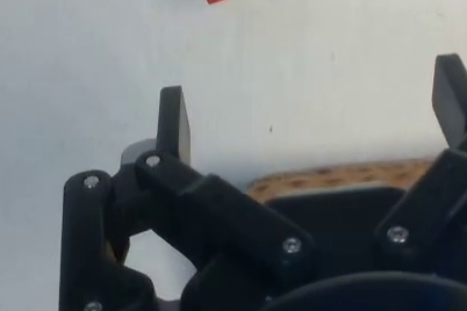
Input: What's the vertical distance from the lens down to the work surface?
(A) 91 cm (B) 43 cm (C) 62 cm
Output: B
